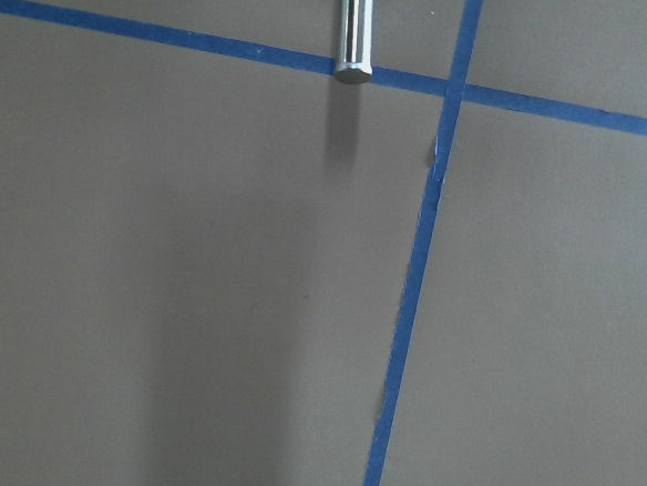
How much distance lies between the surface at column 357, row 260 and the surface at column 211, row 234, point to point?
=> 3.6 inches.
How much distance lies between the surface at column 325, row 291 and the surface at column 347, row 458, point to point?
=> 4.1 inches.
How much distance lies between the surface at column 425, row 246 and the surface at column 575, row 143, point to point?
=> 4.2 inches.
